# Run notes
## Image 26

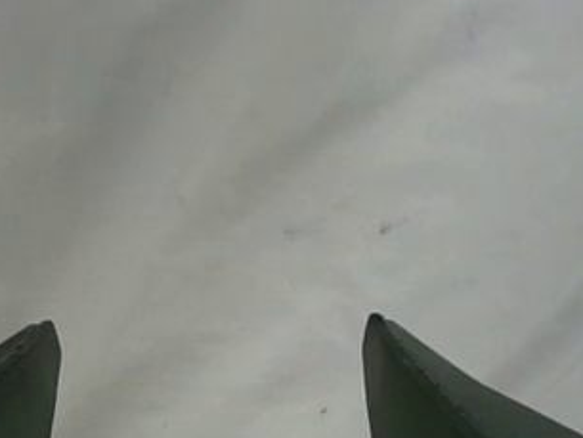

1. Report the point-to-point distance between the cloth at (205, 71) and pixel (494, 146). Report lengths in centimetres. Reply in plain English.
Around 12.0 cm, point to point.
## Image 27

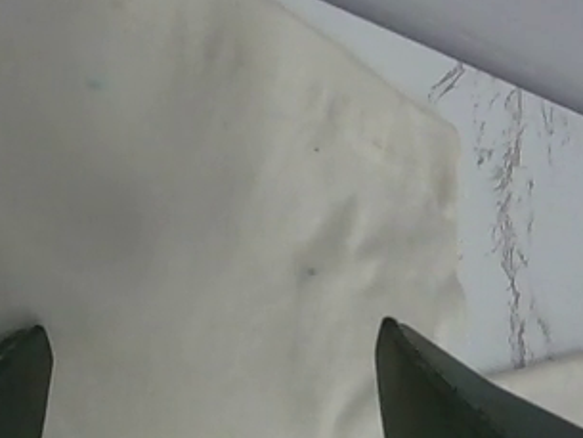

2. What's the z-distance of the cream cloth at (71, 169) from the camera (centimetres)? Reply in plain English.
I'd say 14.9 cm.
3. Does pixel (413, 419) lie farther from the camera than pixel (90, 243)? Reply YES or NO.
NO.
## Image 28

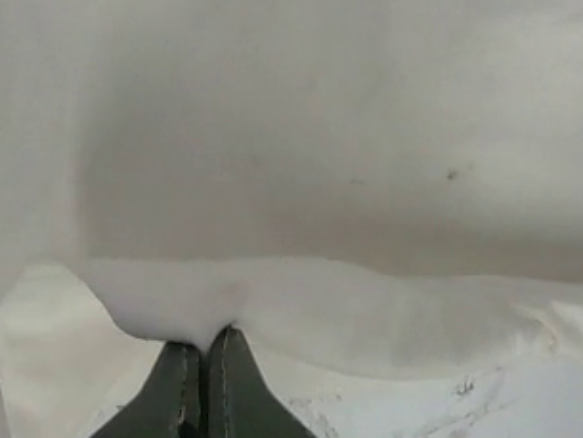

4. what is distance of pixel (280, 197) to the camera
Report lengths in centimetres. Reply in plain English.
30.5 cm, roughly.
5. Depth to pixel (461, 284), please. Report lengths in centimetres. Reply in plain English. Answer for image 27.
Roughly 23.3 cm from the viewpoint.
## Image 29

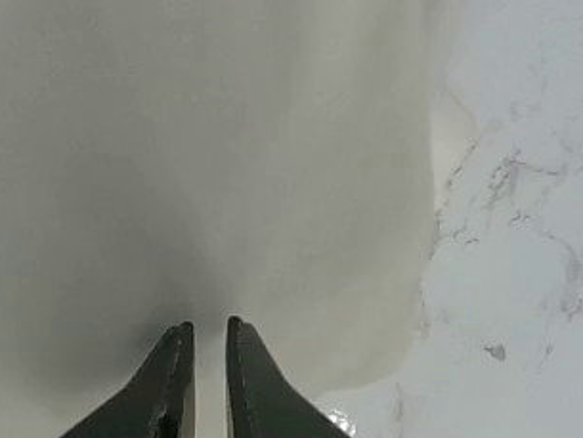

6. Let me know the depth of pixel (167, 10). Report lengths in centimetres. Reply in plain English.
Roughly 20.6 cm from the viewpoint.
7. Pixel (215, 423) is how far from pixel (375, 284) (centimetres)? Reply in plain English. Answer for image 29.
Somewhere around 7.6 cm.
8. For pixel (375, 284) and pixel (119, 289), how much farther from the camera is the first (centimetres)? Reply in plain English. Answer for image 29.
The gap is 5.1 cm.
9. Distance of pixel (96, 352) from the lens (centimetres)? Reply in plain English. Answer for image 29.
Roughly 22.7 cm from the viewpoint.
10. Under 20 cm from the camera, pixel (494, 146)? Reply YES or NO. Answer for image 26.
NO.
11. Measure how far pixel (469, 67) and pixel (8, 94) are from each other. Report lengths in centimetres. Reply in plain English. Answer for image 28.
It comes to 17.5 cm.
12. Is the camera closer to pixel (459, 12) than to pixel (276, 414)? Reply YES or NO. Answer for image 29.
NO.
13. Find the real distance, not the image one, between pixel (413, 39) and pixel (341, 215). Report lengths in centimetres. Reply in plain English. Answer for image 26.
My estimate is 6.5 cm.
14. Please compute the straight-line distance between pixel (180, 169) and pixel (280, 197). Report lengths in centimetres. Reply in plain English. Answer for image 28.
My estimate is 4.2 cm.
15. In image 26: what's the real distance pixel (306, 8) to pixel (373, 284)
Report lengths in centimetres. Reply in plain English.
~10.6 cm
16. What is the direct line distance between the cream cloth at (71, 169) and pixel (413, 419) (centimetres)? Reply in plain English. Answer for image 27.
It comes to 8.1 cm.
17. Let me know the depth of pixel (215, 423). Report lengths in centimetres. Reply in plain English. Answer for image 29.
That's 25.9 cm.
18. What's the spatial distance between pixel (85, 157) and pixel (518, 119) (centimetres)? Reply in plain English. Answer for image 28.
My estimate is 17.3 cm.
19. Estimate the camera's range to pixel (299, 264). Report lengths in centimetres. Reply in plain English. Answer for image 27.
Depth: 19.0 cm.
